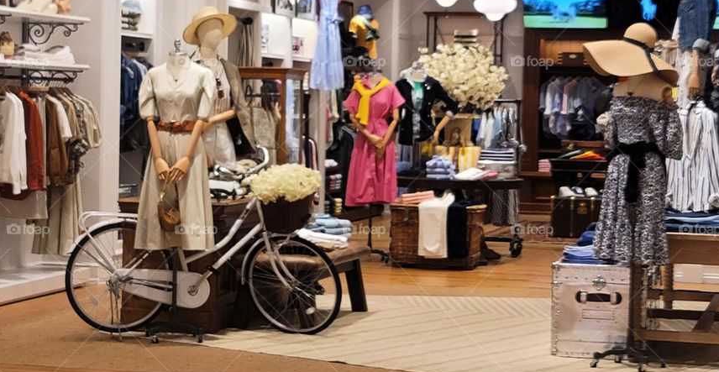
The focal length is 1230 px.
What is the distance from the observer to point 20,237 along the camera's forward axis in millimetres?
8314

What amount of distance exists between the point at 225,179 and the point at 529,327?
75.7 inches

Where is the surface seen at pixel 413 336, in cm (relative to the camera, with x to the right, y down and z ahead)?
(29, 81, 661)

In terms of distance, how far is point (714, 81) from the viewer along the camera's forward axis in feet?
23.8

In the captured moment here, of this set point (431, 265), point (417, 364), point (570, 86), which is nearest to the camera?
point (417, 364)

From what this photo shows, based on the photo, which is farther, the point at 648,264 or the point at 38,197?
the point at 38,197

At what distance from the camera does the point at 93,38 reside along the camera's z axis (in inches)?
330

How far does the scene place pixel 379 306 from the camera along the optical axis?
25.0 ft

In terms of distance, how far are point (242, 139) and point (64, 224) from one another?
139cm

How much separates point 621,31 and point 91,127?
7.75 meters

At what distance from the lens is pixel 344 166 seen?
1281cm

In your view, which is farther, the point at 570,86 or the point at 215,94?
the point at 570,86

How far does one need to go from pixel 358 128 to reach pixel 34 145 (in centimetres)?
315

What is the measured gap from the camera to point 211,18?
273 inches

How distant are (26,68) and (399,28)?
22.5 ft

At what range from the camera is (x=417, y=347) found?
20.7 ft

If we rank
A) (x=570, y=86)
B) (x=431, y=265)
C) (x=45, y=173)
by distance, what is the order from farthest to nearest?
1. (x=570, y=86)
2. (x=431, y=265)
3. (x=45, y=173)

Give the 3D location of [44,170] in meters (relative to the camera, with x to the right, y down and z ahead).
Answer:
(-1.99, -0.10, 7.72)

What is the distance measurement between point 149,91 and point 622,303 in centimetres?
264

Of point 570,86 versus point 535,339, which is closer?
point 535,339

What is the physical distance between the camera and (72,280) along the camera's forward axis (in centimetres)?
640

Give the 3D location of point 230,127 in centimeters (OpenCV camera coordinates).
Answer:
(-81, -37, 765)

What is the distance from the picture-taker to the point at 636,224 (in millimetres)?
5946
